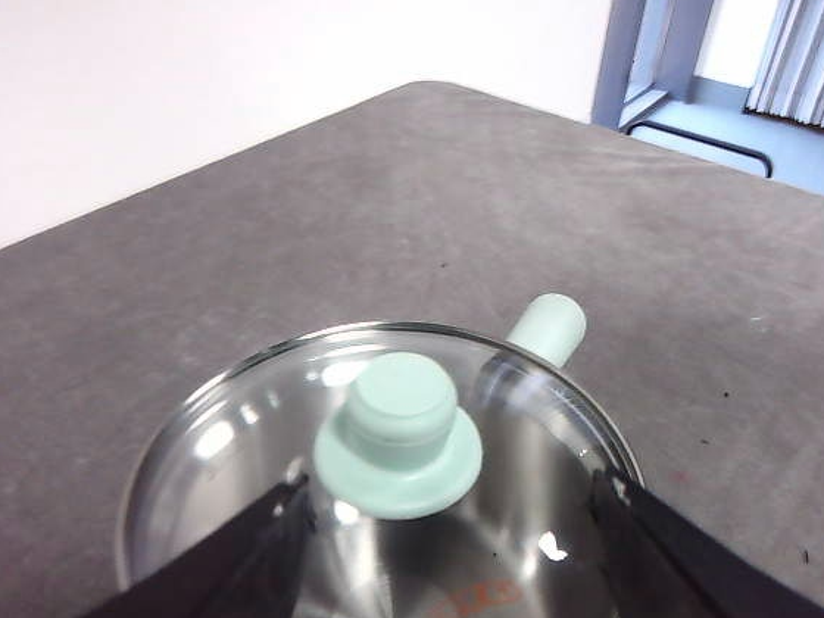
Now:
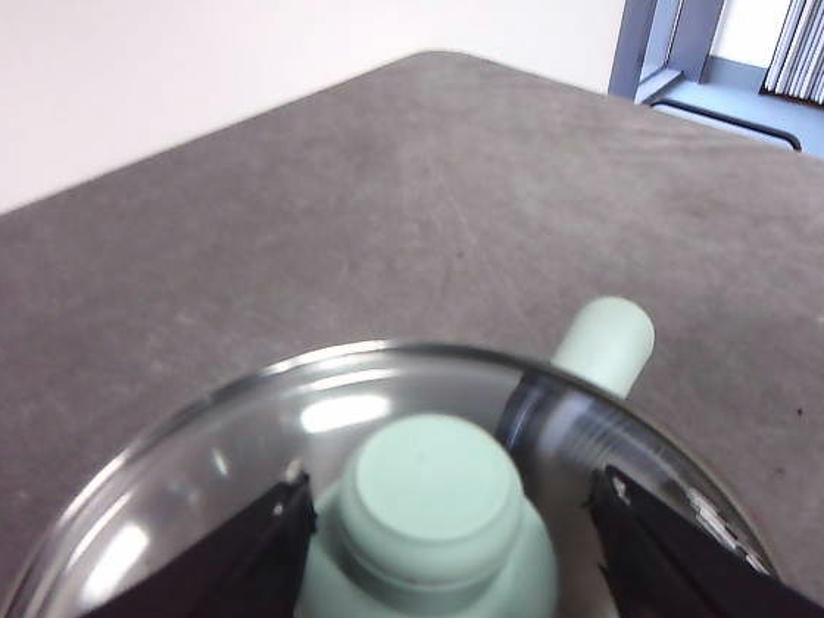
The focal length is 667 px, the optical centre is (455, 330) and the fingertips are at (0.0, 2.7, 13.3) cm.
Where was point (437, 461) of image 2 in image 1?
[406, 376]
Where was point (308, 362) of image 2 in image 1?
[323, 334]
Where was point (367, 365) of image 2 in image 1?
[364, 340]
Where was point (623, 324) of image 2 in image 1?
[560, 313]
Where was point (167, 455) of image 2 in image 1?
[233, 393]
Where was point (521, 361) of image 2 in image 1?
[479, 336]
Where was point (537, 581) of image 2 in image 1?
[466, 456]
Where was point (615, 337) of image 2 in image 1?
[554, 323]
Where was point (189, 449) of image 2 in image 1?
[248, 389]
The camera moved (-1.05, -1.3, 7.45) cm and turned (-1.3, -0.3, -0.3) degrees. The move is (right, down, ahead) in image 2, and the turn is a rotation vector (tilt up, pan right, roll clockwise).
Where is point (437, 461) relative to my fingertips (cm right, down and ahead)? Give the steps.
Same point in image 1: (406, 376)
Lens distortion: small
Corrected for the turn = (406, 376) rotated by (1.3, 0.3, 0.3) degrees = (409, 361)
Shift in y = 361 - 461 = -100 px
Pixels from centre = 361 - 330 = 31 px
Depth = (focal length * move down - pixels from centre * move ahead) / shift = (667 * (-1.3) - 31 * 7.45) / (-100) = (-867.1 - 230.95) / (-100) = -1098.05 / (-100) = 11.0 cm
Right of the camera = (x - centre x) * depth / focal length = (437 - 455) * 11.0 / 667 = -0.3 cm
Down from the camera = (y - centre y) * depth / focal length = (461 - 330) * 11.0 / 667 = 2.2 cm
Offset = (right, down, depth) - fingertips = (-0.3, 2.2, 11.0) - (0.0, 2.7, 13.3) = (-0.3, -0.5, -2.3) cm
Between the fingers? maybe
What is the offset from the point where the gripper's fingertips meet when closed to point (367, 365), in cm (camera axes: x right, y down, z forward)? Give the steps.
Same point in image 1: (364, 340)
Lens distortion: small
Corrected for the turn = (364, 340) rotated by (1.3, 0.3, 0.3) degrees = (368, 324)
Shift in y = 324 - 365 = -41 px
Pixels from centre = 324 - 330 = -6 px
Depth = (focal length * move down - pixels from centre * move ahead) / shift = (667 * (-1.3) - (-6) * 7.45) / (-41) = (-867.1 - (-44.7)) / (-41) = -822.4 / (-41) = 20.1 cm
Right of the camera = (x - centre x) * depth / focal length = (367 - 455) * 20.1 / 667 = -2.7 cm
Down from the camera = (y - centre y) * depth / focal length = (365 - 330) * 20.1 / 667 = 1.1 cm
Offset = (right, down, depth) - fingertips = (-2.7, 1.1, 20.1) - (0.0, 2.7, 13.3) = (-2.7, -1.6, 6.8) cm
Between the fingers? no
